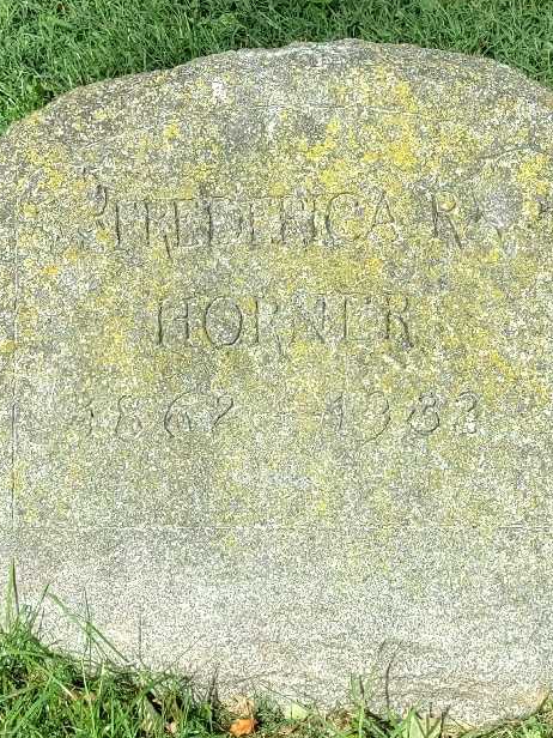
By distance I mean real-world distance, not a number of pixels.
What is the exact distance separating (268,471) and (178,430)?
20 centimetres

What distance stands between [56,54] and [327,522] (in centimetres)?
228

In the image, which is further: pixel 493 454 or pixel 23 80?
pixel 23 80

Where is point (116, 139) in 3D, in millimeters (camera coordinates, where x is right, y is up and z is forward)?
(-328, 470, 2554)

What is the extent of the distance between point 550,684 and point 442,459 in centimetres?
50

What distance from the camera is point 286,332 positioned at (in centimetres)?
246

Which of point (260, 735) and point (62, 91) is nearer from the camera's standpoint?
point (260, 735)

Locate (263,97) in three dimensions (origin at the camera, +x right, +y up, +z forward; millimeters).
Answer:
(-25, 553, 2534)

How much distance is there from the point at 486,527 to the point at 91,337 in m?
0.87

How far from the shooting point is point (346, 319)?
2452mm

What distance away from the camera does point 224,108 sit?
2539mm

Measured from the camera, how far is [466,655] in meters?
2.39

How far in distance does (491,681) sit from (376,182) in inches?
40.1

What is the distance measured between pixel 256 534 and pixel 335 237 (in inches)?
24.2

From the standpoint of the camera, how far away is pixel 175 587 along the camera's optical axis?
7.98 ft

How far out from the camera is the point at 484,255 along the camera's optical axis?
243 centimetres

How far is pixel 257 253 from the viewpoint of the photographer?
8.18ft

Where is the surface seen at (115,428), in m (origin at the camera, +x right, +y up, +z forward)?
(-0.32, -0.12, 2.47)

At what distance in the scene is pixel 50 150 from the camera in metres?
2.56

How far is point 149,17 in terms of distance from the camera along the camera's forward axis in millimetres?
4125

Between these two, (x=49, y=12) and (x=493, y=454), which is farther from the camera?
(x=49, y=12)
